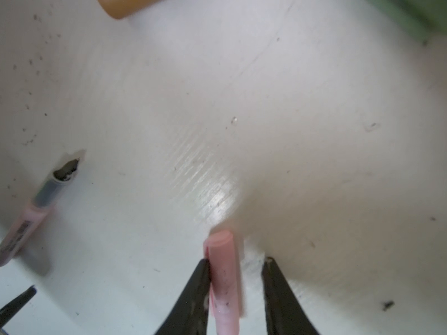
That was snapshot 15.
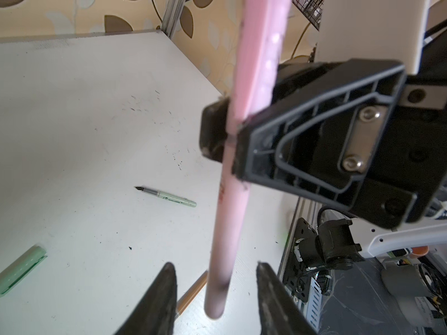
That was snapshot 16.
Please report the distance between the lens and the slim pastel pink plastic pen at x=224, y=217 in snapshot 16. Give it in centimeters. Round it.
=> 7 cm
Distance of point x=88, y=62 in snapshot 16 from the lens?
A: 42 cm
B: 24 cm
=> A
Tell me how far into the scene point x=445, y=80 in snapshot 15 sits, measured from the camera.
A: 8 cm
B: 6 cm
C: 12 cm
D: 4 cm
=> B
